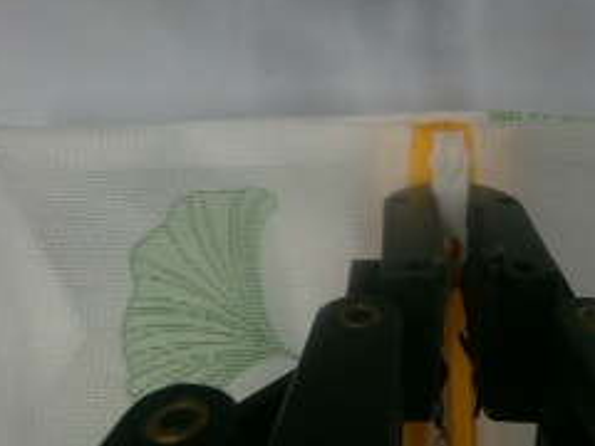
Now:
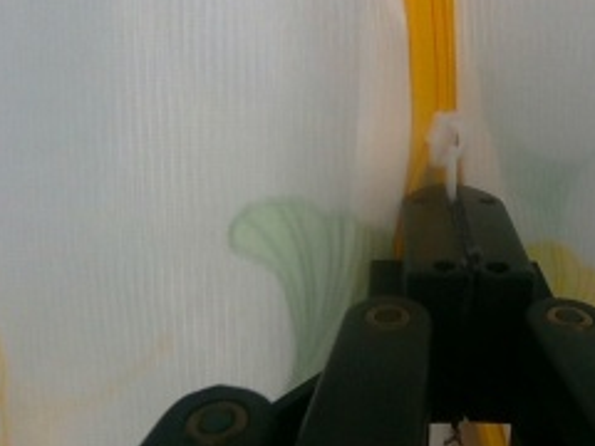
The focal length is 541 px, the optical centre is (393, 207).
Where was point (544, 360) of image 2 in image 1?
on the gripper
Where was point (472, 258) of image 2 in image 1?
on the gripper
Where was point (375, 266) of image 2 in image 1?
on the gripper
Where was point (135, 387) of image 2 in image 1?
out of view
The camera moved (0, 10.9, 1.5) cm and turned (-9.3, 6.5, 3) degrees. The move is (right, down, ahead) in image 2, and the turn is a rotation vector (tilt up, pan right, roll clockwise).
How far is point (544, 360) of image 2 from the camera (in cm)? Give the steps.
In image 1: it moves with the camera, so can't triangulate
Estimated depth ≈ 6.5 cm
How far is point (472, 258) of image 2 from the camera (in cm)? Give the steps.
In image 1: it moves with the camera, so can't triangulate
Estimated depth ≈ 8.0 cm
